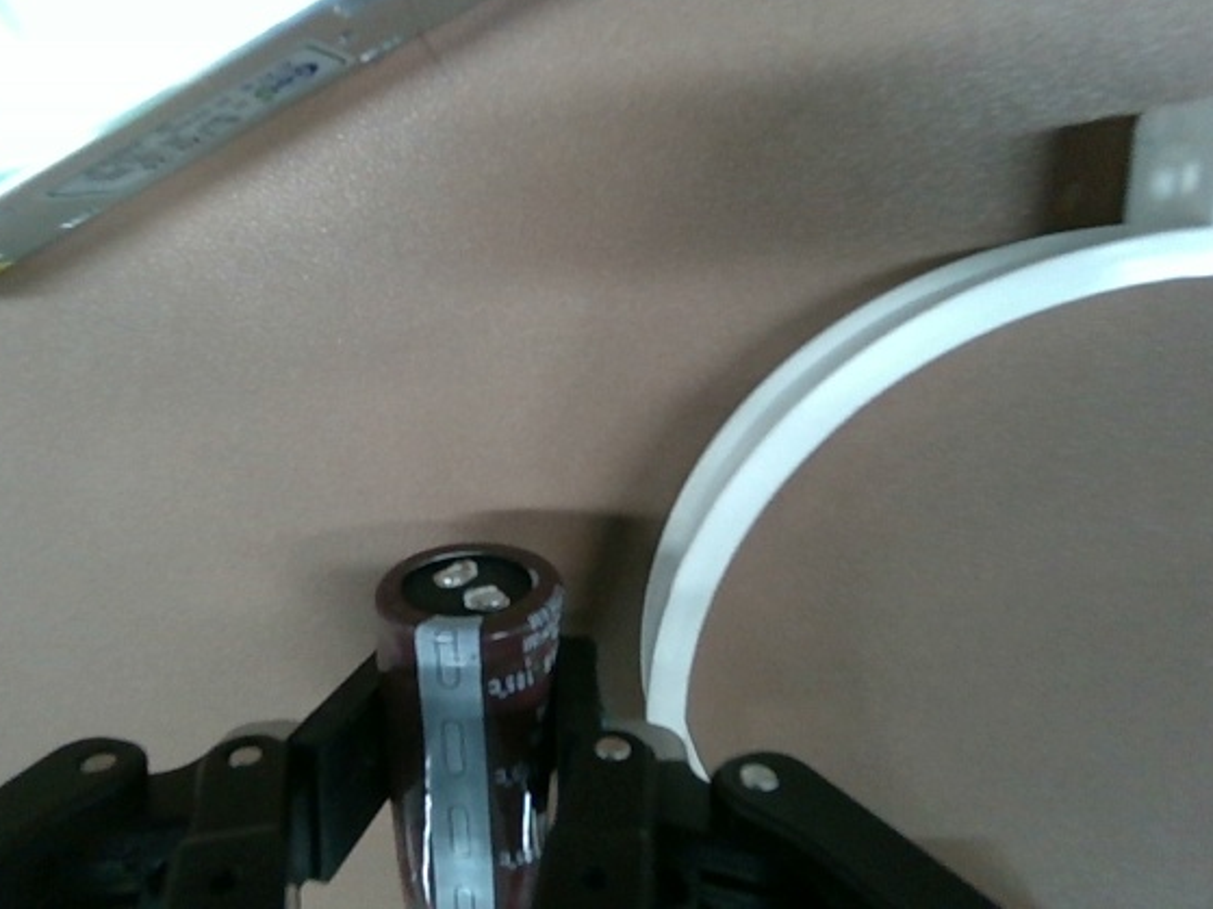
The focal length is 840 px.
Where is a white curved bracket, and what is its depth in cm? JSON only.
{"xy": [973, 296], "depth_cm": 12.7}
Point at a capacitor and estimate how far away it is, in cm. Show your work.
Location: (467, 610)
Edges: (389, 726), (545, 726)
Size in the image = 545 - 389 = 156 px
True size ≈ 2.5 cm
Depth = focal length * true size / size in the image = 840 * 2.5 / 156 = 13.5 cm
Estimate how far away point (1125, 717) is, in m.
0.16
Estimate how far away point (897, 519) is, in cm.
15.7
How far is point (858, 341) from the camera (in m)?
0.14
